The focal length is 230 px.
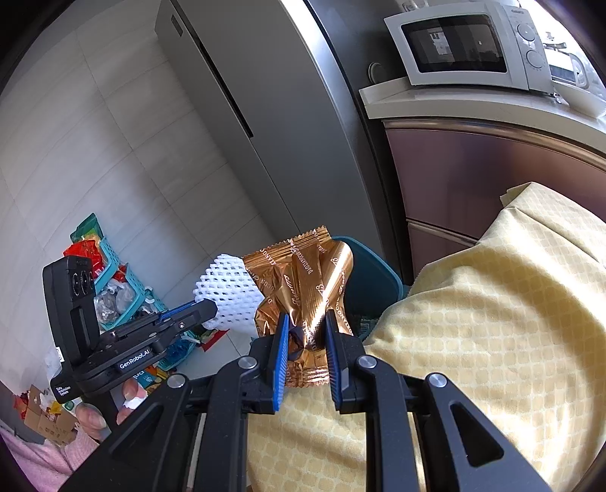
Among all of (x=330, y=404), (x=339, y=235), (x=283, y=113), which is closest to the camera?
(x=330, y=404)

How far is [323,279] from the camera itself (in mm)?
127

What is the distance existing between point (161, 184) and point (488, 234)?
130.2 cm

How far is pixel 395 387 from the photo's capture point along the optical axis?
0.06m

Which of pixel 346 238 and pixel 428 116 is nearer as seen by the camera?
pixel 346 238

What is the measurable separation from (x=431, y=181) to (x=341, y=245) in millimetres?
505

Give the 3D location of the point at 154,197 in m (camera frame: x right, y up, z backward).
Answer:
(-0.784, 0.344, -1.005)

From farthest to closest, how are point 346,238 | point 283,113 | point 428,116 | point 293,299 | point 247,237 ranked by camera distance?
1. point 247,237
2. point 283,113
3. point 428,116
4. point 346,238
5. point 293,299

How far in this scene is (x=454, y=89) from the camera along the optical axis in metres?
0.37

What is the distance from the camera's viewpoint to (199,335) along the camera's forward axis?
1.25m

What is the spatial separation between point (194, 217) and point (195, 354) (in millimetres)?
812

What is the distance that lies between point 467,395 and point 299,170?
0.78 m

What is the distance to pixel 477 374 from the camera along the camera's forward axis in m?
0.11

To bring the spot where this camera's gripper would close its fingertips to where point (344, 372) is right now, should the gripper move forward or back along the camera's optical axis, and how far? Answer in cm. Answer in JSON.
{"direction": "back", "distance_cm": 5.6}

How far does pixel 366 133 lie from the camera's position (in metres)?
0.54

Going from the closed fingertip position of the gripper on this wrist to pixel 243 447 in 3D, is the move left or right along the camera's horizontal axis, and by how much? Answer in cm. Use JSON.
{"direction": "left", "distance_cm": 1.6}

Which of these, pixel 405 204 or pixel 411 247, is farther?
pixel 411 247

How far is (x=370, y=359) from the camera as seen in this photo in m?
0.08

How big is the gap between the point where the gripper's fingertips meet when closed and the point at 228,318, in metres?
0.11

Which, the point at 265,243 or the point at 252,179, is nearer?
the point at 252,179

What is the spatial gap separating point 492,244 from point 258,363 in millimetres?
203

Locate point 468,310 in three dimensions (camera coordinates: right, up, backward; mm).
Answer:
(125, -36, -143)

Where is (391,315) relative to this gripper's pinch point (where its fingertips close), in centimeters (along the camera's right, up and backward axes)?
(7.0, -0.7, -5.1)

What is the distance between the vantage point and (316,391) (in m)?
0.15

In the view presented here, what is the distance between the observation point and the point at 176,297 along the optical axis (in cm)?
123.4

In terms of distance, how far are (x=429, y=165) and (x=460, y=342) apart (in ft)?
1.61

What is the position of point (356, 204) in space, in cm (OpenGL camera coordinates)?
(15.6, 17.4, -67.2)
